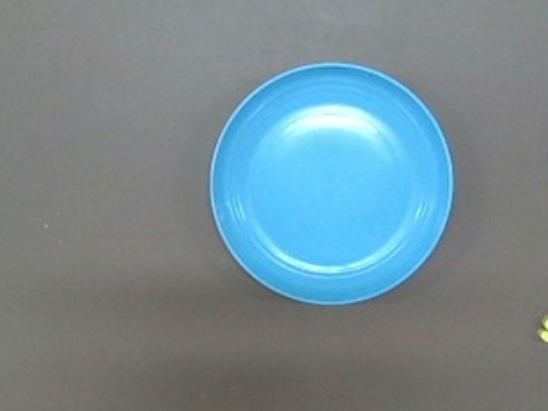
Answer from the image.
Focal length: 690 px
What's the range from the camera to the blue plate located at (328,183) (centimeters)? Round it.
58 cm
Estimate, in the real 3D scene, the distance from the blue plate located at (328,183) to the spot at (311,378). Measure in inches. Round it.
7 in
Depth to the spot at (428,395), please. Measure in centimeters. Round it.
60 cm
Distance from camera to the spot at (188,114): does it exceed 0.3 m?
yep
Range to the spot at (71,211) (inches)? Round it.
23 in
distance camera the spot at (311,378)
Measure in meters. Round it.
0.60 m
